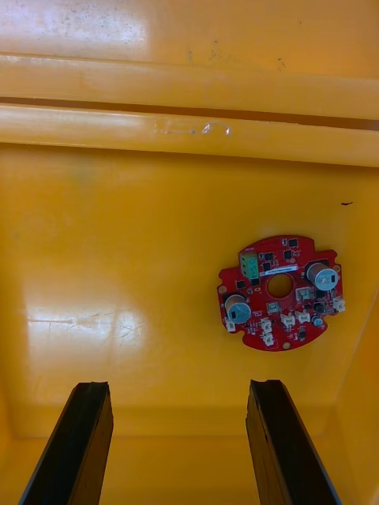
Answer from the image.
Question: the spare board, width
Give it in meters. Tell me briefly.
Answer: roughly 0.090 m

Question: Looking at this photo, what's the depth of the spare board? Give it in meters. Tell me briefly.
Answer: Depth: 0.232 m.

